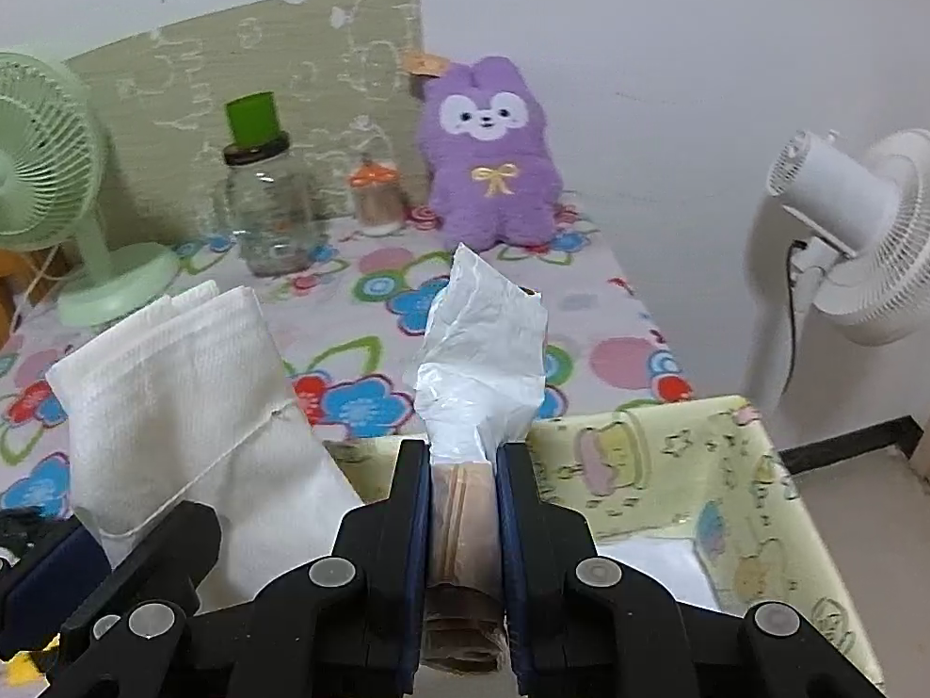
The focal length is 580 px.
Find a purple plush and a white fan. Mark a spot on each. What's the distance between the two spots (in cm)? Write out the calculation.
Purple plush: at (499, 186), depth ~ 56.1 cm
White fan: at (896, 219), depth ~ 52.9 cm
Offset across the image ~ 46.9 cm
Depth offset = 56.1 - 52.9 = 3.2 cm
Total distance = sqrt(offset across the image**2 + depth offset**2) = sqrt(46.9**2 + 3.2**2) = 47.0 cm
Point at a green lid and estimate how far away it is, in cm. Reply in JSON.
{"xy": [253, 113], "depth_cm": 51.5}
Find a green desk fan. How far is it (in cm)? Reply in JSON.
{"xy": [18, 152], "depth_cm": 40.5}
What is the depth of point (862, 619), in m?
0.804
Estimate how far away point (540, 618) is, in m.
0.071
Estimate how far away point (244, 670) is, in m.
0.057
